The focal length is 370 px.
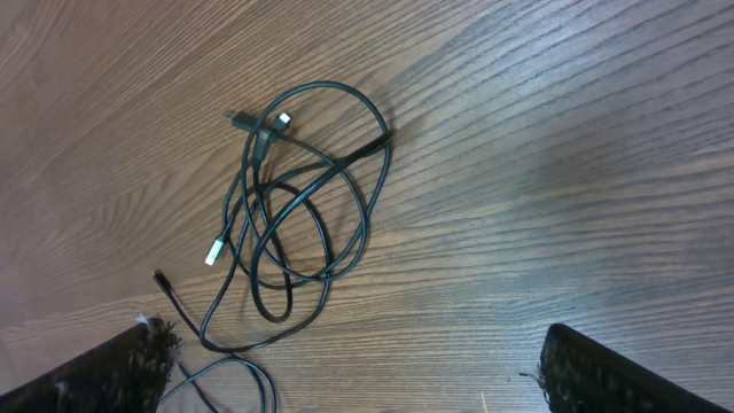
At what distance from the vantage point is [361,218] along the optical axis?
0.988 ft

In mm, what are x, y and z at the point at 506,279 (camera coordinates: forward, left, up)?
(268, -103, -54)

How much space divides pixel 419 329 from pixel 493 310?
2.58 inches

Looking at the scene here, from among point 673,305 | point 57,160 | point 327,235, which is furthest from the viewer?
point 57,160

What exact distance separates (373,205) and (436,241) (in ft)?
0.189

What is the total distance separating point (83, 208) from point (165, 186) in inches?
7.04

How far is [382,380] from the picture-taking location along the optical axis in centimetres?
33.8

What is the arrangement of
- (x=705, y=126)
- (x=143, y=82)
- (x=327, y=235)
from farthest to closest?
1. (x=143, y=82)
2. (x=327, y=235)
3. (x=705, y=126)

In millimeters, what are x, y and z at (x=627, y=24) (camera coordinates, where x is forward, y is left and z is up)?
(207, -148, 101)

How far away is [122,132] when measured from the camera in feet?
1.389

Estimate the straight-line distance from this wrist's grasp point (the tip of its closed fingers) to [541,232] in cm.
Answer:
19.8

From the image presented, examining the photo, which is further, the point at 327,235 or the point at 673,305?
the point at 327,235

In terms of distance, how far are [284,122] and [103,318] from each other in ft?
1.469

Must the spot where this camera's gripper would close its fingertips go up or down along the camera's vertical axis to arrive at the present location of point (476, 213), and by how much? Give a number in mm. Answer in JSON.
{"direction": "up", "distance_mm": 28}

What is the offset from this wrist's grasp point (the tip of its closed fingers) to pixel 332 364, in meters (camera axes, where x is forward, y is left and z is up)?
(0.265, 0.031, -0.120)

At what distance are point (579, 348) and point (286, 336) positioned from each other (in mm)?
339

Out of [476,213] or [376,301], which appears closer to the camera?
[476,213]

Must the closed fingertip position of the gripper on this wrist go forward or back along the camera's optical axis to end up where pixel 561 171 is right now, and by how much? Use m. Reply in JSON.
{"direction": "forward", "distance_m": 0.143}

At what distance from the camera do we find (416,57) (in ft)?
0.857

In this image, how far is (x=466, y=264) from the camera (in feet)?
0.915

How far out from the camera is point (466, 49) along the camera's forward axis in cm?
24.6

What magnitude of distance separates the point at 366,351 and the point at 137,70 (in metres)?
0.370

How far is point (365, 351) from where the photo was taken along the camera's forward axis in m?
0.339

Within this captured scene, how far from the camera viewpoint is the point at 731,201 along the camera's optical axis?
0.670 feet

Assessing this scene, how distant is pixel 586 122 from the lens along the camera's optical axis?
22.6 cm

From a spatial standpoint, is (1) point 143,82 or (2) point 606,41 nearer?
(2) point 606,41

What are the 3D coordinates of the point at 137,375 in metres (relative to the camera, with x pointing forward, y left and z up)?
(0.080, 0.050, -0.037)
